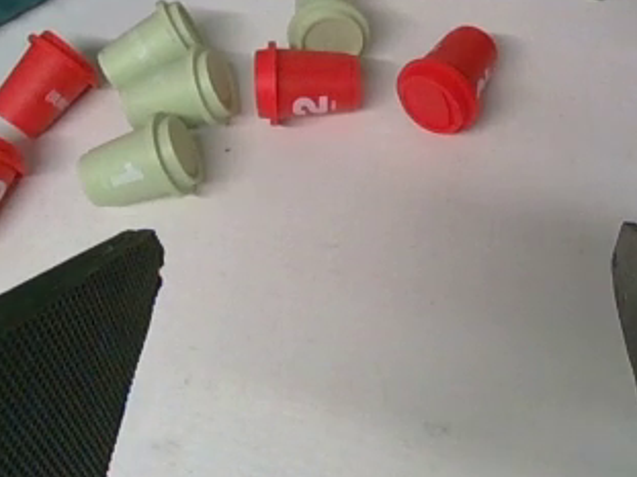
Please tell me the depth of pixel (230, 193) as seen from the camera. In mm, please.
343 mm
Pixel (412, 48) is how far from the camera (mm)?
364 mm
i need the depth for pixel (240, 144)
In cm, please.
35.4 cm
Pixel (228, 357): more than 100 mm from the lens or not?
yes
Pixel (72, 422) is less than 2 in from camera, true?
no
